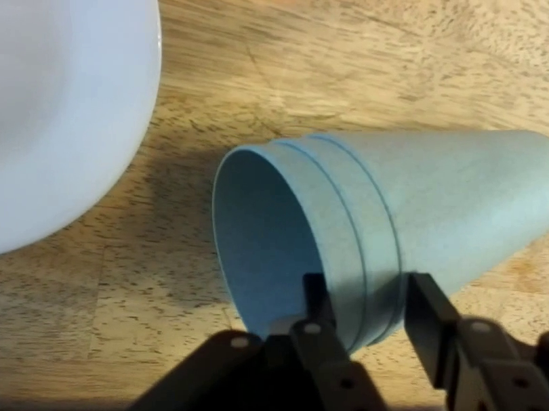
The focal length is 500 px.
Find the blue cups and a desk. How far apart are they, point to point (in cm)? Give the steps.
Blue cups: pixel (418, 204), depth ≈ 17.1 cm
Desk: pixel (154, 305), depth ≈ 24.5 cm
Gap across the image ≈ 11.8 cm
Depth gap = 24.5 − 17.1 = 7.4 cm
Distance = √(gap across the image² + depth gap²) = √(11.8² + 7.4²) = 13.9 cm
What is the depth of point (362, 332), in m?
0.16
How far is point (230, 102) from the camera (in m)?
0.22
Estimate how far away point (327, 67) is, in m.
0.23
